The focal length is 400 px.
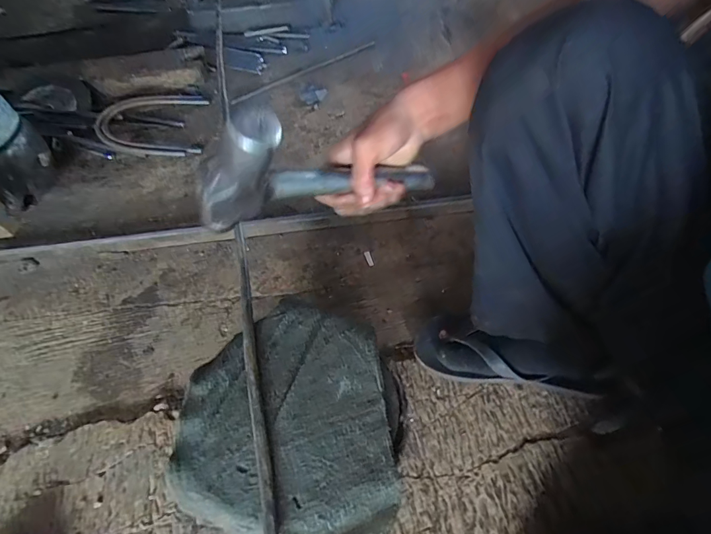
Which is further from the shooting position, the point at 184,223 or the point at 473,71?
the point at 184,223

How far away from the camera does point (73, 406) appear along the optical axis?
0.607 metres

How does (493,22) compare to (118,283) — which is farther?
(493,22)

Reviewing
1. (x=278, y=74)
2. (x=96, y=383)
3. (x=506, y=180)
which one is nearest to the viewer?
(x=506, y=180)

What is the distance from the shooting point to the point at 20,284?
0.748m

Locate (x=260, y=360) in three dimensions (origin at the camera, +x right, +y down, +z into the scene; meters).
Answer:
(-0.095, 0.094, 0.404)

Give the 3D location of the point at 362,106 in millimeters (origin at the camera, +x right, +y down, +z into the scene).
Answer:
(17, -403, 1012)

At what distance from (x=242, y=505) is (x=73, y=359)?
483mm

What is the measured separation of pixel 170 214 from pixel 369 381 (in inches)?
25.23

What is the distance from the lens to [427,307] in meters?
0.657

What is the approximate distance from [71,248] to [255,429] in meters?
0.645

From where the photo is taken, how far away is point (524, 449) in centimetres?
52.1

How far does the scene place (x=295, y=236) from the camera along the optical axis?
2.499 ft

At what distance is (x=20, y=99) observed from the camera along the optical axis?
3.534 feet

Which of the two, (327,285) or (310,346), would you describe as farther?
(327,285)

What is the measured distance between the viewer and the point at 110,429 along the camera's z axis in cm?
57.5

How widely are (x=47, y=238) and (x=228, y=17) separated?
0.957m

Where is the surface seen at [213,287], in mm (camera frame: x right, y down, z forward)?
(-248, 35, 704)

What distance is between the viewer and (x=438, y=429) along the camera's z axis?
1.783ft

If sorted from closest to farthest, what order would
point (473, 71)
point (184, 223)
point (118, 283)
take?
point (473, 71) < point (118, 283) < point (184, 223)

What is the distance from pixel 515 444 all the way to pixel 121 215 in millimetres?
845

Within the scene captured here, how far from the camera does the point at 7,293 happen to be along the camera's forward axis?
0.737m

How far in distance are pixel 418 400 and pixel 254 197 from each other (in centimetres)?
38.0
